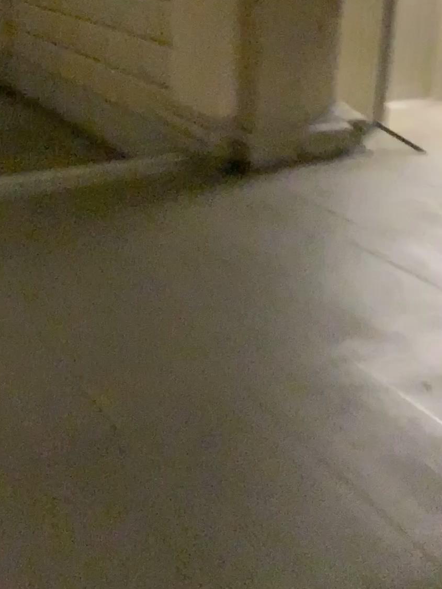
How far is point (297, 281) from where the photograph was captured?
3.21 metres

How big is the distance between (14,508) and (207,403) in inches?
25.0

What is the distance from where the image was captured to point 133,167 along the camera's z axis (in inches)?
179

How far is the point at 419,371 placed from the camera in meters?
2.60

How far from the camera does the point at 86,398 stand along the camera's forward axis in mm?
2431

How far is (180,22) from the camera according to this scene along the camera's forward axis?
15.2 feet

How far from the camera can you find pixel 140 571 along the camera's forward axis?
182 centimetres

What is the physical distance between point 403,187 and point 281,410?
7.48 feet

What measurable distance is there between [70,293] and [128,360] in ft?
1.80

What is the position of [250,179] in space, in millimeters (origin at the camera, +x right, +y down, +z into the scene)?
(156, -609, 4430)

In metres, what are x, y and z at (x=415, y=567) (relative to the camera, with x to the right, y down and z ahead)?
(0.41, 0.58, 1.85)

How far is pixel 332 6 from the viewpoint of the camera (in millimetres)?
4568

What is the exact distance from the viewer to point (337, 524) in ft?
6.47

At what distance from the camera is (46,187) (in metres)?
4.24

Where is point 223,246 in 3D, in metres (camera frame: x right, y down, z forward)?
(0.01, -0.20, 3.53)

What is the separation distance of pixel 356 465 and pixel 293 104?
2.89m
